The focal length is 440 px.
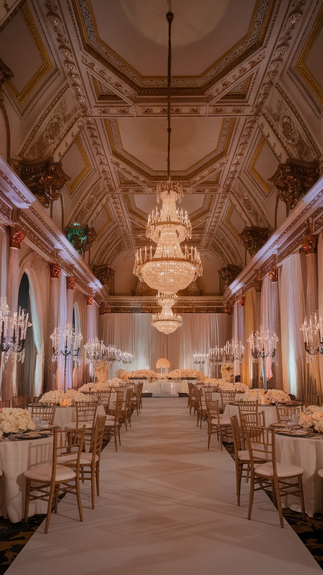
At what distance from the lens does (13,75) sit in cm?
791

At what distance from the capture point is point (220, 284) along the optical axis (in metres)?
26.3

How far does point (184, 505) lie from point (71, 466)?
1330 millimetres

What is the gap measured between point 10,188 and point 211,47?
4.95 meters

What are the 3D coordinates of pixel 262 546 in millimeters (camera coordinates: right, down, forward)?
(879, 2257, 3811)

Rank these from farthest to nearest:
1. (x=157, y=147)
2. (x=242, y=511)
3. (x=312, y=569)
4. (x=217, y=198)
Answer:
(x=217, y=198) → (x=157, y=147) → (x=242, y=511) → (x=312, y=569)

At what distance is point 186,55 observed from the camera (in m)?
9.03

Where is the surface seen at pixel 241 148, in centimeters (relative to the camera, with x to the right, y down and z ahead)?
(234, -407, 1281)

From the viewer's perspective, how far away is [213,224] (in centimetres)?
1991

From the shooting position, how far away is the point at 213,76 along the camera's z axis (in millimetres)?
9641

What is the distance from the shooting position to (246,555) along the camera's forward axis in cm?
364

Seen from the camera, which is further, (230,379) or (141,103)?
(230,379)

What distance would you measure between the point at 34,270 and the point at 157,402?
31.7ft

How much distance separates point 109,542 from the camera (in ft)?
12.8

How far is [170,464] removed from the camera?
6.90 meters

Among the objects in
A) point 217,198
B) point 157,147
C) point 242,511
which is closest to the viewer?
point 242,511

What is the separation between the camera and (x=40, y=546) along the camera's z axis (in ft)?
12.6

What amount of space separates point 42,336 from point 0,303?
443 centimetres

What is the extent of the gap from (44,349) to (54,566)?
9.22 m

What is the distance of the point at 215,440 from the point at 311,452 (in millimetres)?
4538

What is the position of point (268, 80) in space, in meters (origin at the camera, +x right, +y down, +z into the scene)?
(2.36, -4.56, 9.64)

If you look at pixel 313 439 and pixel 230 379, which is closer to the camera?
pixel 313 439

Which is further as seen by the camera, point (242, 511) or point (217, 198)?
point (217, 198)
